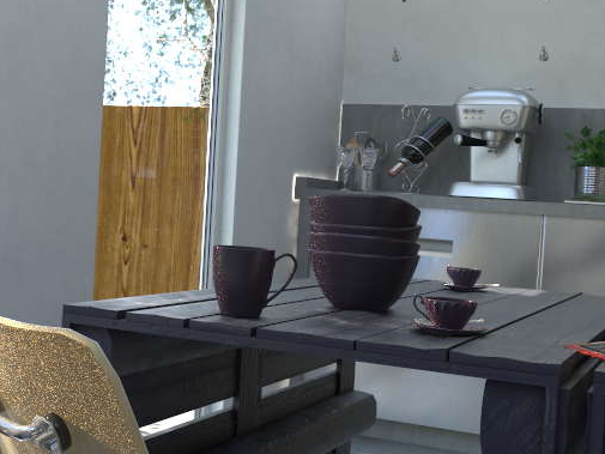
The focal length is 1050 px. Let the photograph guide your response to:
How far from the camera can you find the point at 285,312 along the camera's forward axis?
6.02 feet

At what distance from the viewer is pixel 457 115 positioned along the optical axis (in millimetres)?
4532

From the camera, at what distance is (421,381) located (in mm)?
4413

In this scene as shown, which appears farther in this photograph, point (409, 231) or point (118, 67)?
point (118, 67)

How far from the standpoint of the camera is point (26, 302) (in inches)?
110

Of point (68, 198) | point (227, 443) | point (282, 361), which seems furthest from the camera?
point (68, 198)

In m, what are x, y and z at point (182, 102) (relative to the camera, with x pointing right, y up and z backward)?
(-0.43, 0.45, -3.74)

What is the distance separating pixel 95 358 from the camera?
114 centimetres

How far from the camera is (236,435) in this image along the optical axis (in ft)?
7.57

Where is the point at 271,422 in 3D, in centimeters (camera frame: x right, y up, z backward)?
(-8, -47, -251)

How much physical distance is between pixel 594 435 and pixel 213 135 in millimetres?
2779

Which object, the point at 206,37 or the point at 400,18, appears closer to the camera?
the point at 206,37

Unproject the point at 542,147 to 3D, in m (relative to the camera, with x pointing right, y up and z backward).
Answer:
(1.05, 0.35, -4.77)

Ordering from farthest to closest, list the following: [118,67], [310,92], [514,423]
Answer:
[310,92] > [118,67] > [514,423]

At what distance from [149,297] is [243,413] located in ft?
1.85

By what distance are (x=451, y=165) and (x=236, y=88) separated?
131 cm

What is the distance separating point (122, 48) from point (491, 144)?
6.00 feet

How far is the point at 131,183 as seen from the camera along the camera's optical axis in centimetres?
343

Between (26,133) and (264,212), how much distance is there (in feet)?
5.45

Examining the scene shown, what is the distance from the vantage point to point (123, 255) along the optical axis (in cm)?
342

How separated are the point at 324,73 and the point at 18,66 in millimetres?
2326

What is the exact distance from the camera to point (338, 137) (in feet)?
16.7
